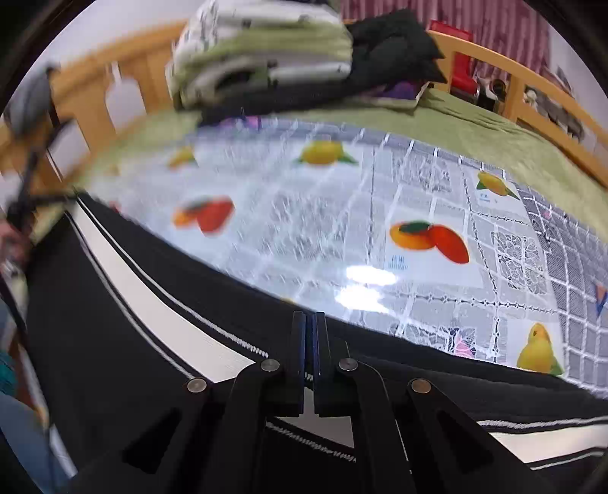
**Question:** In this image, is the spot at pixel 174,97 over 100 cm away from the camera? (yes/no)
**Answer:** No.

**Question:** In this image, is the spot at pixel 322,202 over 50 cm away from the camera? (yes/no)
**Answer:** No.

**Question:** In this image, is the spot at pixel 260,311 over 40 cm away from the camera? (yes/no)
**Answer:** No.

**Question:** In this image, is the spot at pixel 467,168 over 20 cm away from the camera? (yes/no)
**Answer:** Yes.

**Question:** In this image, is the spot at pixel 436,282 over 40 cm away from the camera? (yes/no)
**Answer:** No.

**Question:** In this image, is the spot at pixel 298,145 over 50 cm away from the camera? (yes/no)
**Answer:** No.

